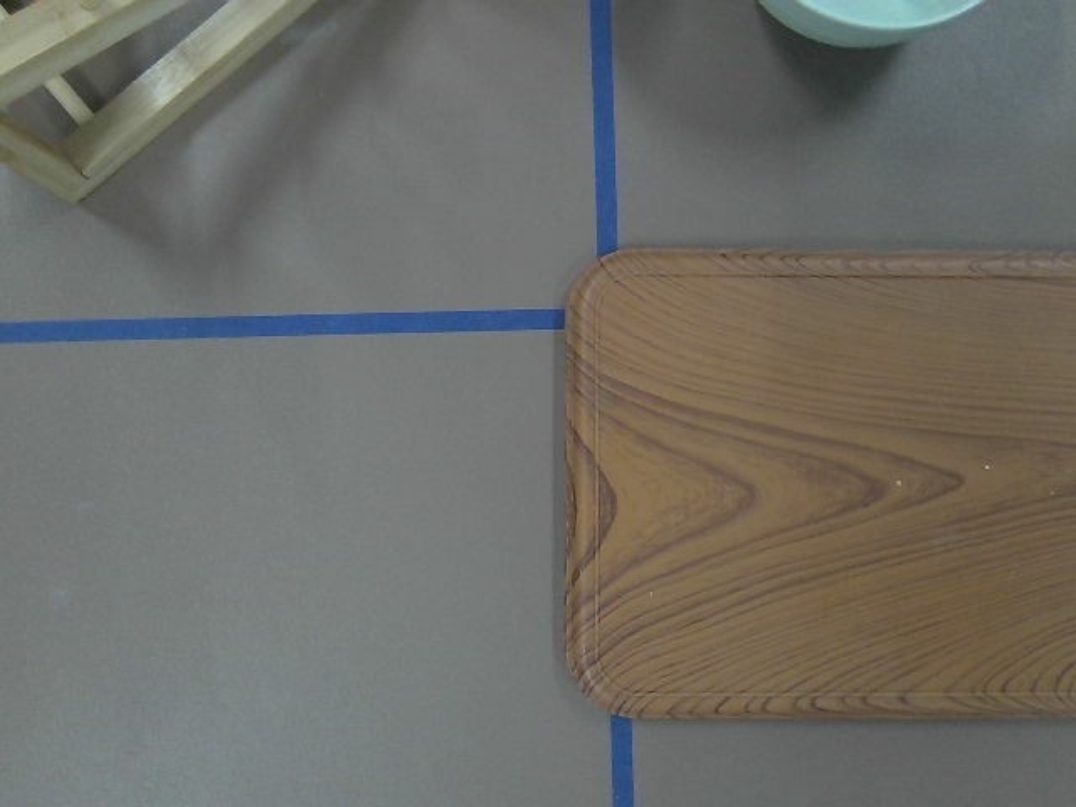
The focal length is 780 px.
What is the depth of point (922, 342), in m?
0.364
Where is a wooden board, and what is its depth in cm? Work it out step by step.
Location: (824, 444)
Edges: (821, 254), (821, 715)
Size in the image = 715 - 254 = 461 px
Physical size: about 21.3 cm
Depth = focal length * physical size / size in the image = 780 * 21.3 / 461 = 36.0 cm
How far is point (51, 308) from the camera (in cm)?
37.8
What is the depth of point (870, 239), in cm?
37.7
